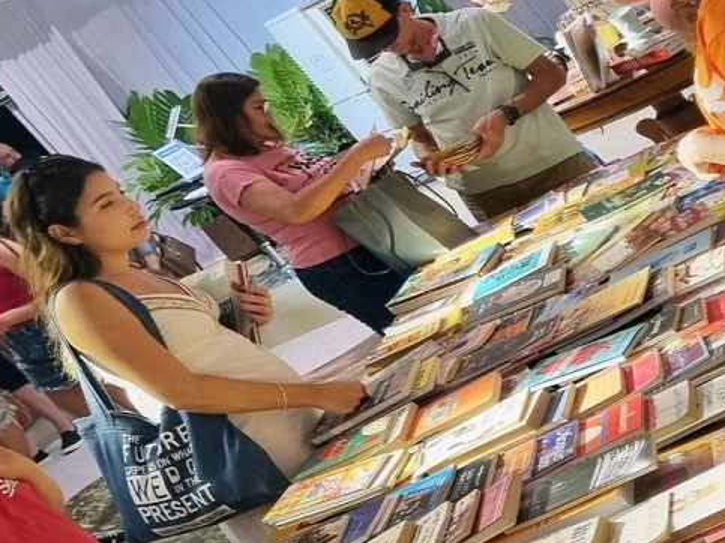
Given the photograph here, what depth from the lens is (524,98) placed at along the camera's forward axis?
9.47 feet

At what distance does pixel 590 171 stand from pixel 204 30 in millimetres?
7411

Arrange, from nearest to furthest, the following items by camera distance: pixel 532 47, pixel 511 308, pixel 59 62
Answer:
pixel 511 308 < pixel 532 47 < pixel 59 62

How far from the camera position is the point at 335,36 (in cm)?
798

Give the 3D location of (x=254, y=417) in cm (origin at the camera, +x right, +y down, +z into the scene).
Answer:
(-22, 30, 209)

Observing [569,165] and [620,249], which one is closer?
[620,249]

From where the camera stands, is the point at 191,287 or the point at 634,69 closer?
the point at 191,287

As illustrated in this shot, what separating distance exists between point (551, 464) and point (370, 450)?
0.51 metres

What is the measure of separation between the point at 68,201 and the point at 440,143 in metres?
1.39

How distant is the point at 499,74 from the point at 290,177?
0.68m

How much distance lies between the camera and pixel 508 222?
2834mm

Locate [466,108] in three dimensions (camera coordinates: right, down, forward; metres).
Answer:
(0.30, -0.47, 2.95)

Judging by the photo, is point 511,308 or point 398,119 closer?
point 511,308

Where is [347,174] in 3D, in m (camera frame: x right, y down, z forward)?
(-0.04, -0.26, 2.71)

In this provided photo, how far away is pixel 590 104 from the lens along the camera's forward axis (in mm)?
3422

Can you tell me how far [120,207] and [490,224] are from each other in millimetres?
1305

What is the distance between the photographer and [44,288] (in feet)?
6.68

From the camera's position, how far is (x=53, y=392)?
5925 millimetres

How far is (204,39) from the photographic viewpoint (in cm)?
983

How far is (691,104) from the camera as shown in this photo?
3732 millimetres

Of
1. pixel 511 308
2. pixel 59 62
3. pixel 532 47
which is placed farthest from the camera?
pixel 59 62

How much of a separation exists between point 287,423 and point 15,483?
641 millimetres

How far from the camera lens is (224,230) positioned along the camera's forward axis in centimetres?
832
